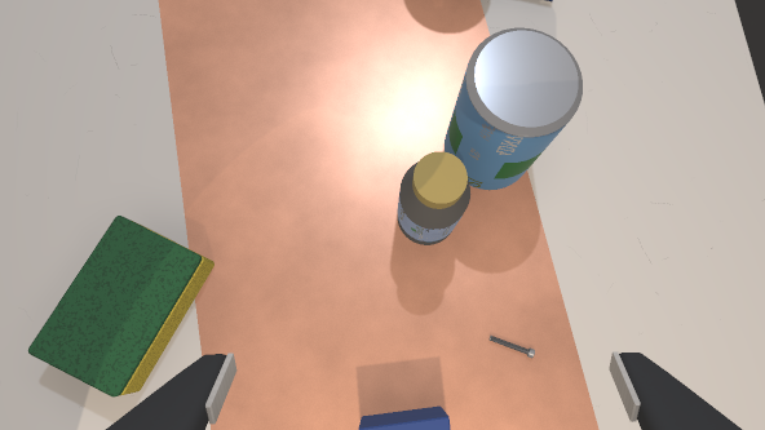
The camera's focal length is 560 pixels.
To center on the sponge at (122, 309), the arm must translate left.
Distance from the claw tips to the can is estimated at 178 mm.
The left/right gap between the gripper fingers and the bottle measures 5 mm right.
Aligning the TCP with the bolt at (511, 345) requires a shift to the right.
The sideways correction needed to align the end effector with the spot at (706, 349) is 201 mm right.
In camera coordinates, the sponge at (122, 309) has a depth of 342 mm.
